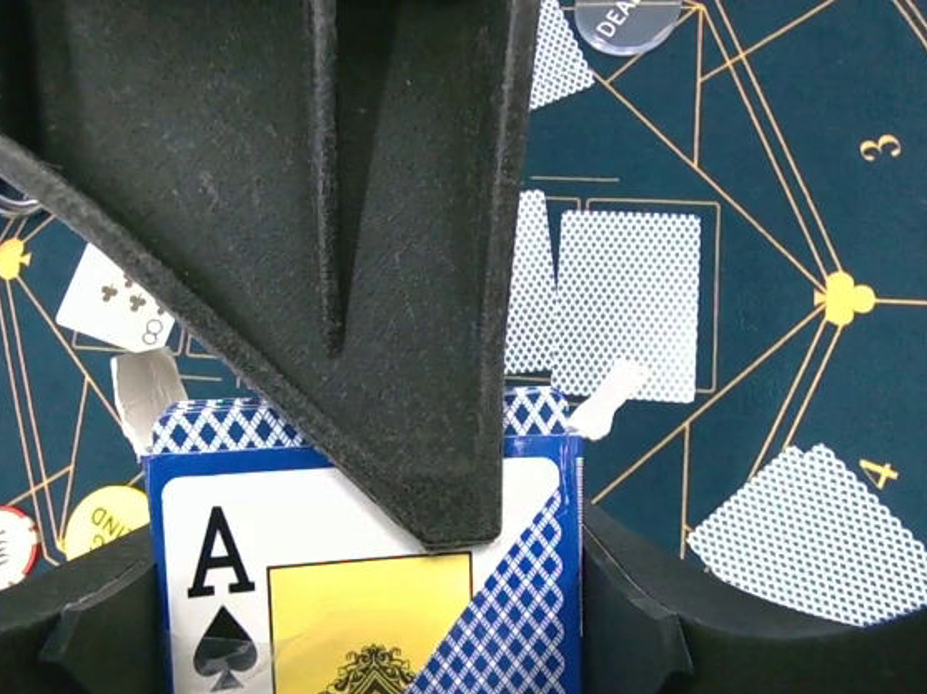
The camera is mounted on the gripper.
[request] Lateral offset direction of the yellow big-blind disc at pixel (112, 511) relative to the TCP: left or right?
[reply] left
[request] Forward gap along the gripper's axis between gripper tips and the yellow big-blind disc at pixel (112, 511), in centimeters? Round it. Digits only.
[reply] 8
